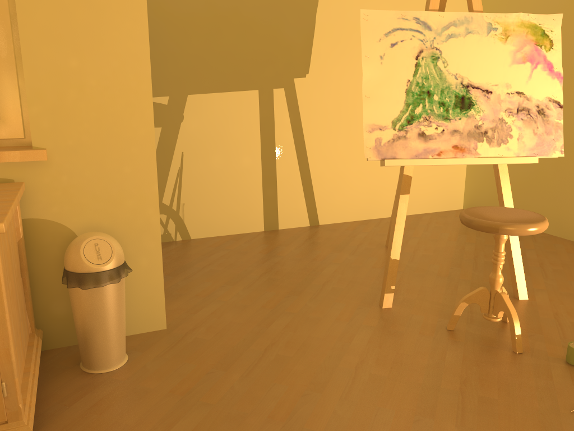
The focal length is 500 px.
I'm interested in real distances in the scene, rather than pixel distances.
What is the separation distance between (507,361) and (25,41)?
7.29 ft

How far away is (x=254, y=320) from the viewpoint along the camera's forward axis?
237 cm

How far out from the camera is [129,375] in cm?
190

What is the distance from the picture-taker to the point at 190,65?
135 inches

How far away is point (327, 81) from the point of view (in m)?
3.85

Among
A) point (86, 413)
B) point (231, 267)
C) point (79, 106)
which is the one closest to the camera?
point (86, 413)

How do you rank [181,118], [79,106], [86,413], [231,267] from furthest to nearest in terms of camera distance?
[181,118] > [231,267] > [79,106] > [86,413]

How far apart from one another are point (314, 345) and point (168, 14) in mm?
2396

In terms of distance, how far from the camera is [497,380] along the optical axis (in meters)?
1.87

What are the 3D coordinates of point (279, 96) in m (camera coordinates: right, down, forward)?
(-0.05, -0.89, 3.72)

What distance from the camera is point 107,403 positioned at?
5.67ft

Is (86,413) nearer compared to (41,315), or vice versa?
(86,413)

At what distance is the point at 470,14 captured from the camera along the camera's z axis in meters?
2.45

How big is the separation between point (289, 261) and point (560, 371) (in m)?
1.67

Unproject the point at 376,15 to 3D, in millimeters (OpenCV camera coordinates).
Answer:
(429, -956, 2385)

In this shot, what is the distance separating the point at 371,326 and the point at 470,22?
1.56 metres

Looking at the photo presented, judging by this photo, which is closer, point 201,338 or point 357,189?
point 201,338

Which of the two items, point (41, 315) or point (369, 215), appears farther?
point (369, 215)

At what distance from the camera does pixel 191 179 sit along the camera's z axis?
3.60m

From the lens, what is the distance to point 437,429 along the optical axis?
1598mm

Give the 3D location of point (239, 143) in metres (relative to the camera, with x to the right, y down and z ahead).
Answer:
(-0.35, -0.53, 3.68)

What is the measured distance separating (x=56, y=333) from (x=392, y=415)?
1398mm

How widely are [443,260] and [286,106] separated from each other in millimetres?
1602
